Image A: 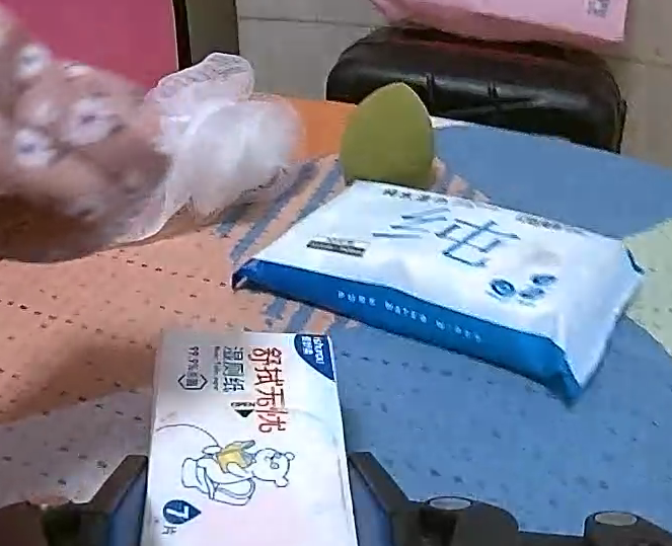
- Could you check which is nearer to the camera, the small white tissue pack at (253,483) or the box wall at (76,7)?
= small white tissue pack
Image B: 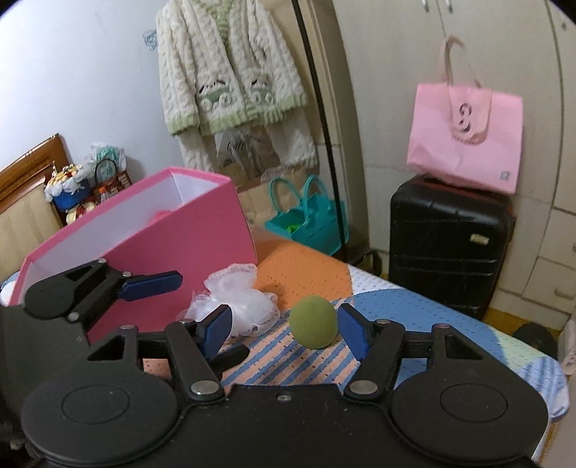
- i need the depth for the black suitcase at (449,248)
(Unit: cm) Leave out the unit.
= 60.2
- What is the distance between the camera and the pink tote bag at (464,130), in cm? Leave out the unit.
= 50.8
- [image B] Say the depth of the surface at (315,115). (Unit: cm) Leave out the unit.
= 106.7
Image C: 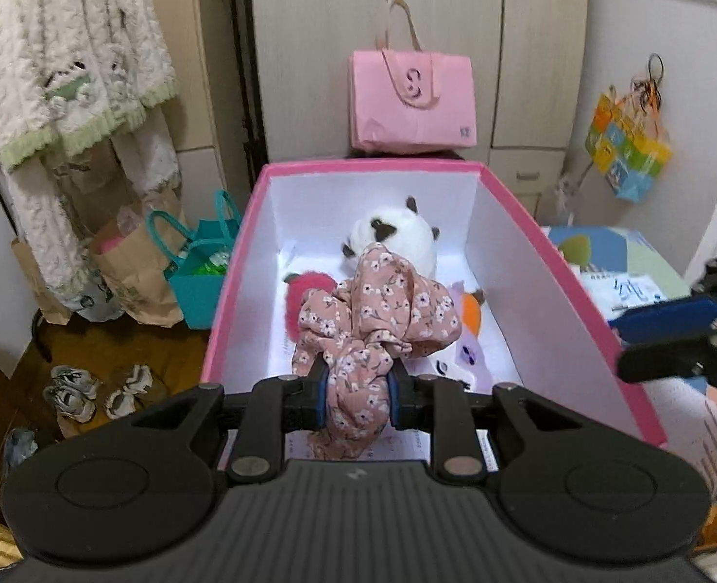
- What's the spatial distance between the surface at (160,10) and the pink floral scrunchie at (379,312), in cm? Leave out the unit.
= 109.8
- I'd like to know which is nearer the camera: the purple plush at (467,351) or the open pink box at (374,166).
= purple plush
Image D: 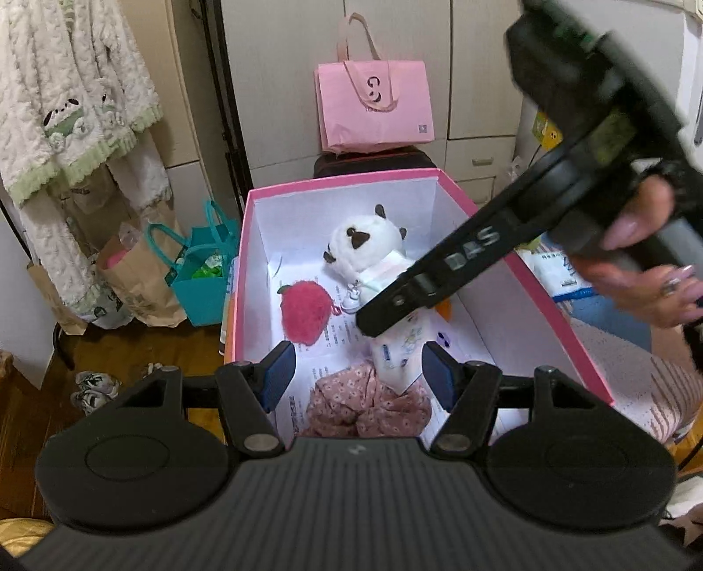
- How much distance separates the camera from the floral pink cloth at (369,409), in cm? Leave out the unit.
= 19.7
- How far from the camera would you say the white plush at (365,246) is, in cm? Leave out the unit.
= 31.2
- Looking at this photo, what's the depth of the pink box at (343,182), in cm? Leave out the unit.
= 32.3
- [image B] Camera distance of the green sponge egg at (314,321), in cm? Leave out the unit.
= 19.6
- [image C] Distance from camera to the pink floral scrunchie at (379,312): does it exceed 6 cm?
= yes
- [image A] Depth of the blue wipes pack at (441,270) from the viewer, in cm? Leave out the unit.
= 23.6
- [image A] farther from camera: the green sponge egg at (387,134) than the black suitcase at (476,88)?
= no
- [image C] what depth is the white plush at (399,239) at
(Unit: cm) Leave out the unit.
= 29.4
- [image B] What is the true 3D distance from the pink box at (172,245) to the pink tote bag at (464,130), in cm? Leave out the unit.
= 68.5
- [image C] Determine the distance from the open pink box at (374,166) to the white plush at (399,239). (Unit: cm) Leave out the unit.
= 7.1
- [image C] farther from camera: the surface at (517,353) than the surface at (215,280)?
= no
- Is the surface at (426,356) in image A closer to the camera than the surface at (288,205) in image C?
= yes
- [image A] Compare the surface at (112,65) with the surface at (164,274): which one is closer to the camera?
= surface at (164,274)
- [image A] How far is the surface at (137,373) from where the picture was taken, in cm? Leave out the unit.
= 22.7
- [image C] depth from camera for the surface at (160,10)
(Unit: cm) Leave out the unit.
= 66.5
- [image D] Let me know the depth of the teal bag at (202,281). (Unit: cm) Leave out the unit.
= 81.2
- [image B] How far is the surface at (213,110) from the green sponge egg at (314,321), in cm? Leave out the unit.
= 88.8
